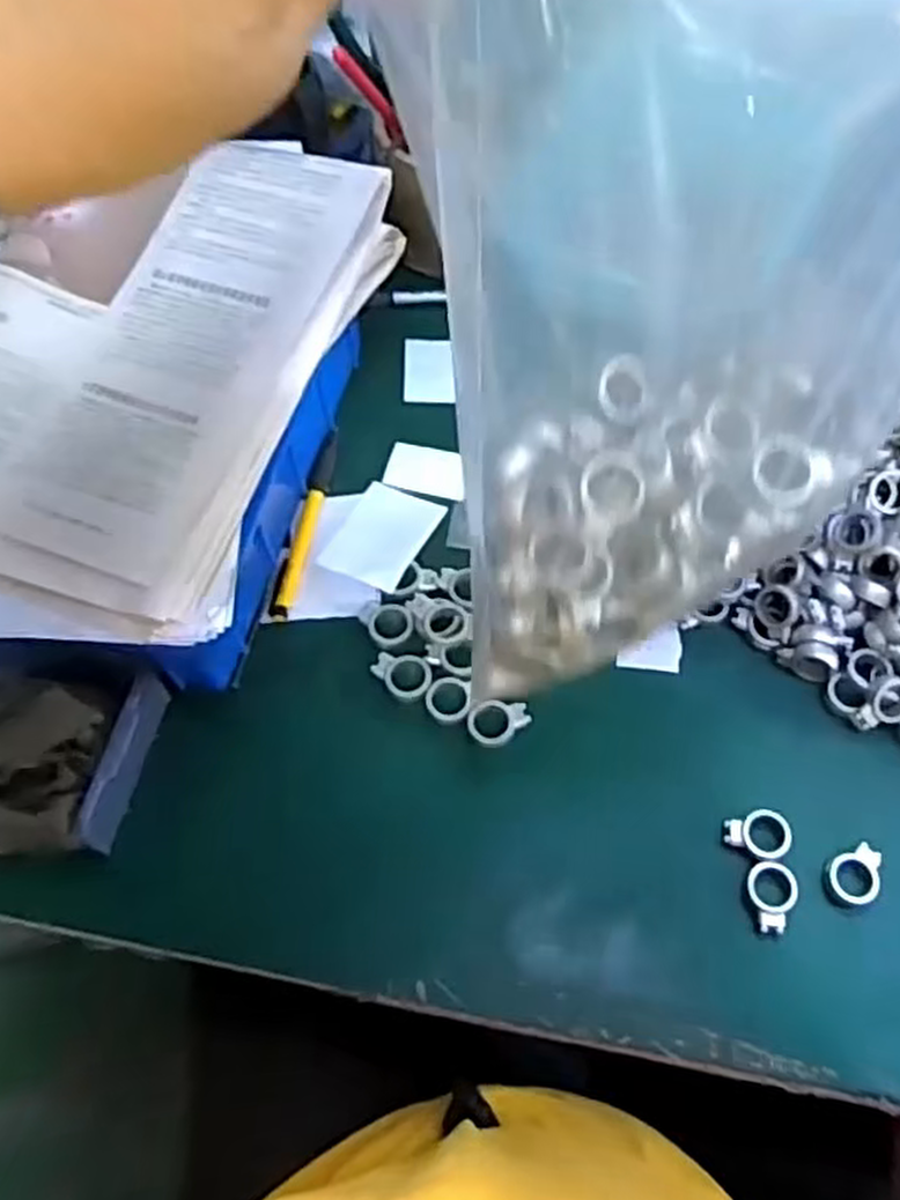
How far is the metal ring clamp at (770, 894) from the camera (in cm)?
46.1
